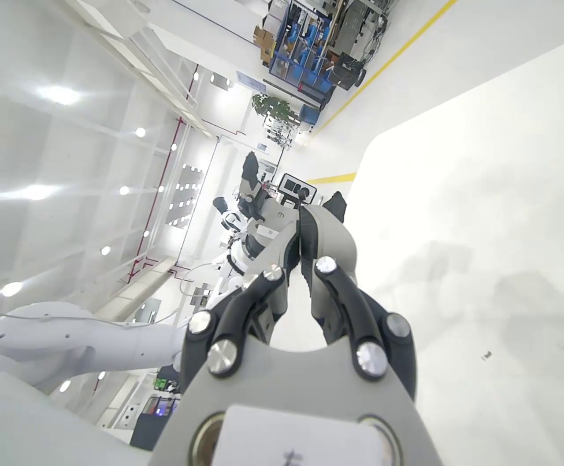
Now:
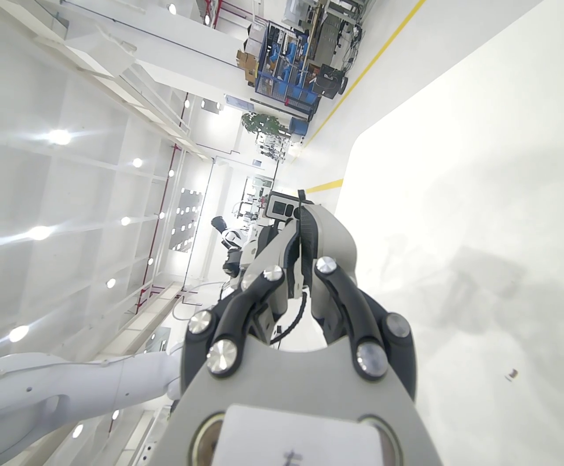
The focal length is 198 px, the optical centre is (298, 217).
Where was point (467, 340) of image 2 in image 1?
[455, 325]
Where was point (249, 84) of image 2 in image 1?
[264, 63]
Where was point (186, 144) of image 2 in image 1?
[191, 119]
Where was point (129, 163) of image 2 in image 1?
[132, 132]
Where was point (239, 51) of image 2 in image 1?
[257, 27]
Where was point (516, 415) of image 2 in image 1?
[488, 385]
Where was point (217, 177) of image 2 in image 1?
[219, 157]
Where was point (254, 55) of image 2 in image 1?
[272, 34]
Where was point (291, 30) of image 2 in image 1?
[314, 11]
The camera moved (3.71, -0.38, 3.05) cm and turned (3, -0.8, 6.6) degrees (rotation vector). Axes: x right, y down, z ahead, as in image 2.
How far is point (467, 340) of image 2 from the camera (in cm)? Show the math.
Match in image 1: (455, 325)
Lens distortion: small
Corrected for the turn = (455, 325) rotated by (-3, 0.8, -6.6) degrees = (477, 320)
Shift in y = 320 − 340 = -20 px
Pixels from centre = 320 − 217 = 103 px
Depth = (focal length × move down − pixels from centre × move ahead) / shift = (198 × (-0.38) − 103 × 3.05) / (-20) = (-75.24 − 314.15) / (-20) = -389.39 / (-20) = 19.5 cm
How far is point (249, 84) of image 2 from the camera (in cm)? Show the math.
Match in image 1: (264, 63)
Lens distortion: small
Corrected for the turn = (264, 63) rotated by (-3, 0.8, -6.6) degrees = (252, 84)
Shift in x = 252 − 249 = 3 px, too small to triangulate
Depth by eye ≈ 420.6 cm
